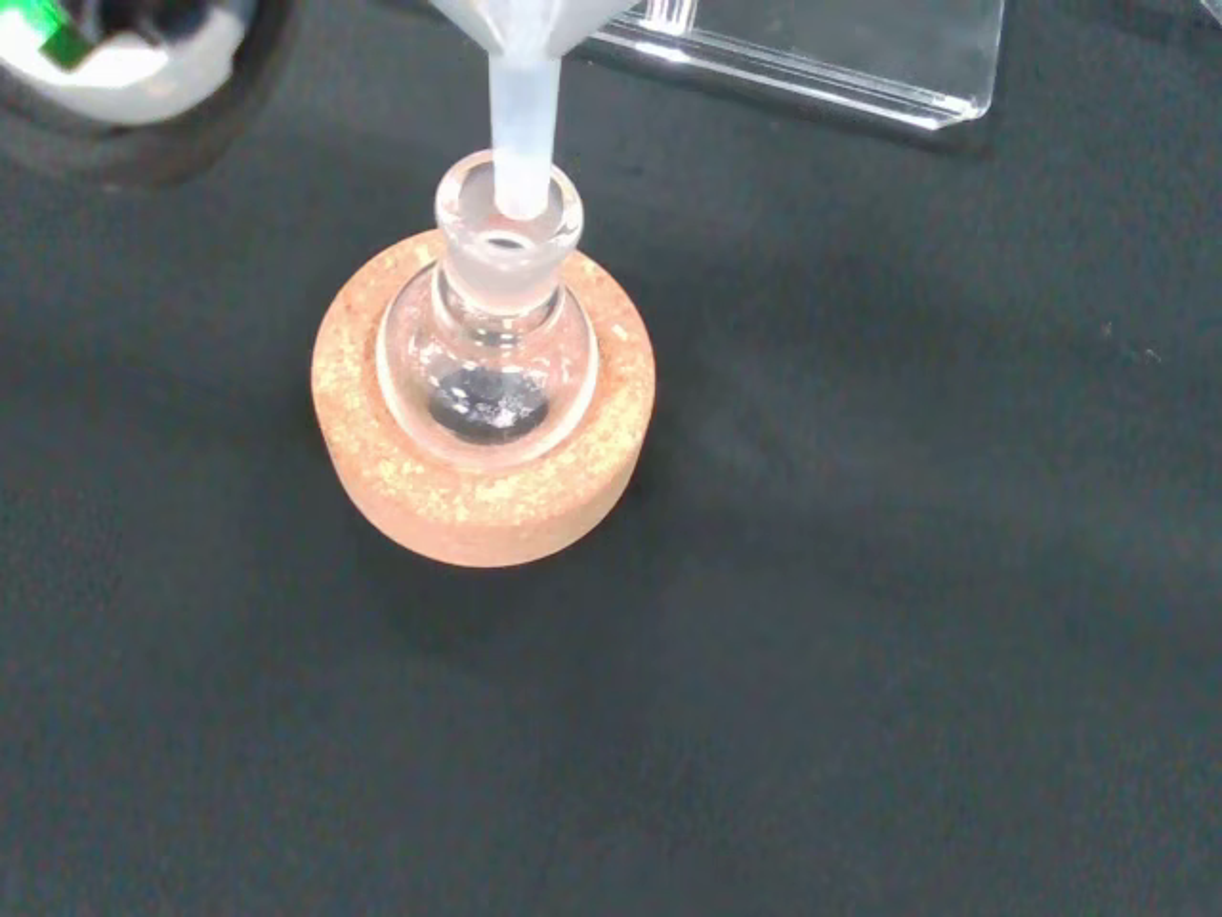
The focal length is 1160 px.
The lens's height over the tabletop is 272 millimeters.
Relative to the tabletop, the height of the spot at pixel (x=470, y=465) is 29 millimeters.
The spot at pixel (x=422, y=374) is 40 millimeters above the tabletop.
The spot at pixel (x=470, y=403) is 39 millimeters above the tabletop.
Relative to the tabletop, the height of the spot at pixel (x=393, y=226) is 0 millimeters.
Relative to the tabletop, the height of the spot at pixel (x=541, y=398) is 37 millimeters.
